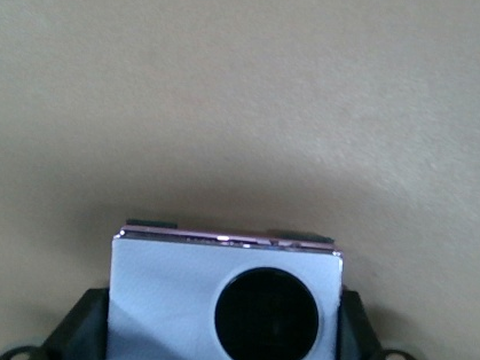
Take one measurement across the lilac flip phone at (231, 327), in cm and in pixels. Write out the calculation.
True size ≈ 7.2 cm
Opposite edges: (108, 319), (336, 334)
Size in pixels = √((336 − 108)² + (334 − 319)²) = 228 px
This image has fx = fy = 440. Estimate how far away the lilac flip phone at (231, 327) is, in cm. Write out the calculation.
Distance = focal length × true size ÷ size in pixels = 440 × 7.2 ÷ 228 = 13.9 cm
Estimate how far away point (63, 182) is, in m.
0.166
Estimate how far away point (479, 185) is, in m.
0.155
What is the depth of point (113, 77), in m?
0.167
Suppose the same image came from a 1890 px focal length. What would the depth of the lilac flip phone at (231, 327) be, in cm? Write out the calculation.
Distance = focal length × true size ÷ size in pixels = 1890 × 7.2 ÷ 228 = 59.7 cm
